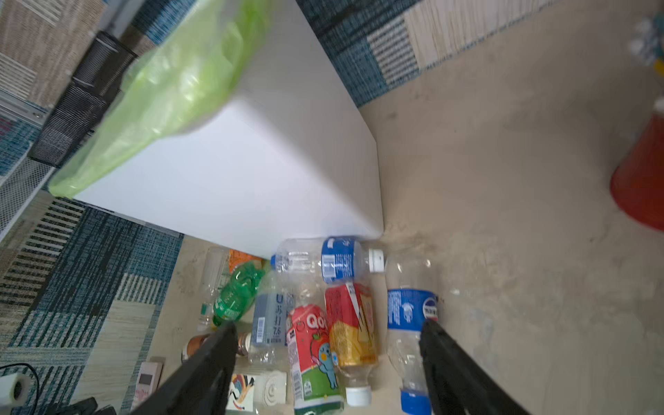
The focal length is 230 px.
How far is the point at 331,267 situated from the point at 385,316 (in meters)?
0.098

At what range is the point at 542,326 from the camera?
0.783 feet

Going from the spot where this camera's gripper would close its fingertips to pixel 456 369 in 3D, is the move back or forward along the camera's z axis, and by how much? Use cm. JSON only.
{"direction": "back", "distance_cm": 2.5}

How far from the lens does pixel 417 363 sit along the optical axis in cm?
24.5

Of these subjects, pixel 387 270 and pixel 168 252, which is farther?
pixel 168 252

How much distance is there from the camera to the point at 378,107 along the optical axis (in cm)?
50.6

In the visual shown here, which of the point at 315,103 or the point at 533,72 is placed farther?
the point at 533,72

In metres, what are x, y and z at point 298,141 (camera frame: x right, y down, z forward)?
(-0.027, -0.053, 0.211)

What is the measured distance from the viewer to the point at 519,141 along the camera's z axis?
0.323 meters

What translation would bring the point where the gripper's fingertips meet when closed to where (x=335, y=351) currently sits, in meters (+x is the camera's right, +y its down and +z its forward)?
(0.011, 0.121, 0.197)

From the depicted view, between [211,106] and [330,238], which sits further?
[330,238]

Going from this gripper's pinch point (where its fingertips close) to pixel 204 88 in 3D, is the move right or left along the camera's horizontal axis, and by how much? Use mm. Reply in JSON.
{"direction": "left", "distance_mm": 74}

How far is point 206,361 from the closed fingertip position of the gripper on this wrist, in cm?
4.3

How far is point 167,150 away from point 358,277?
0.865 ft

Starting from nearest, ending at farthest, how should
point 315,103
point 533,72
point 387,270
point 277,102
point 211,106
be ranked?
1. point 211,106
2. point 277,102
3. point 315,103
4. point 387,270
5. point 533,72

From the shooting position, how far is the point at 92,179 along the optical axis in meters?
0.238

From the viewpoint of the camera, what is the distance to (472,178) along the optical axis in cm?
33.8

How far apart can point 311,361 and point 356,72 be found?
0.493 m

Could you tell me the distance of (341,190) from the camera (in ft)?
0.886

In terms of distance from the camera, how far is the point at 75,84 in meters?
0.500

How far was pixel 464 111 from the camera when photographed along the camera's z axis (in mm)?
385

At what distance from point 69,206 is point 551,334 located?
992mm

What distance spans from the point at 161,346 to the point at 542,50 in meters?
0.971

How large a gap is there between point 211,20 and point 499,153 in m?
0.368

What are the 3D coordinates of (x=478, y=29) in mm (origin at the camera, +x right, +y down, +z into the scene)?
(265, -291, 413)

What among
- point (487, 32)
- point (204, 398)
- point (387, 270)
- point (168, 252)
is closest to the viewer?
point (204, 398)

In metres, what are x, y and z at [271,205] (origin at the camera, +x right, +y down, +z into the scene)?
(-0.068, 0.000, 0.281)
